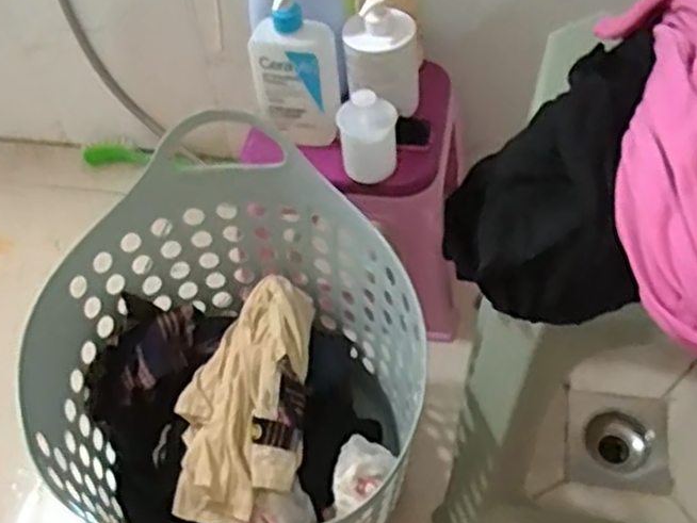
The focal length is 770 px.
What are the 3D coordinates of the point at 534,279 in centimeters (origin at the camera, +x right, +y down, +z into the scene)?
(11.1, 1.1, 46.2)

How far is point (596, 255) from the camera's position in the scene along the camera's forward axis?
0.45m

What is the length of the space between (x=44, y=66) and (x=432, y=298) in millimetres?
732

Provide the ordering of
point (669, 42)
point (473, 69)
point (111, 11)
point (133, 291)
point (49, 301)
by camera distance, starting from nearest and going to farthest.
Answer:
point (669, 42) → point (49, 301) → point (133, 291) → point (473, 69) → point (111, 11)

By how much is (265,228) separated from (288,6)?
0.25 meters

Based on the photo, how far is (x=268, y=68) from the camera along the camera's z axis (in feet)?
2.78

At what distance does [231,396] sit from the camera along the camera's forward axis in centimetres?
82.8

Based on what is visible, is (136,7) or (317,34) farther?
(136,7)

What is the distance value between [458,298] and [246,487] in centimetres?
41.5

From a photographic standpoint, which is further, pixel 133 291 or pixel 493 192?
pixel 133 291

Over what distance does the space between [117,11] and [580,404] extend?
0.89 m

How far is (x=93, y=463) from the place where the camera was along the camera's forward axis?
83.3 cm

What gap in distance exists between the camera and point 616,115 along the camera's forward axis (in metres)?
0.47

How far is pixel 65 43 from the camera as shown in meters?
1.22

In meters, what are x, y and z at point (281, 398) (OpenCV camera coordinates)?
(-0.070, 0.145, 0.826)

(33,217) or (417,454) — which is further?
(33,217)

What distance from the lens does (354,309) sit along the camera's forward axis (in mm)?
900

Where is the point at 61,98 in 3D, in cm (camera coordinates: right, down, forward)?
(-48.8, -27.7, 131.4)

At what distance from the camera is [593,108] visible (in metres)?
0.49

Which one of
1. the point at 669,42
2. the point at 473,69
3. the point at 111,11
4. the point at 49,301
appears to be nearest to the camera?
the point at 669,42

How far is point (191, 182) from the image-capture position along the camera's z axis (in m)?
0.85

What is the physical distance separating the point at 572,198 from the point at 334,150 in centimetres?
48.6

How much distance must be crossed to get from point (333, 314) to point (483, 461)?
11.41 inches
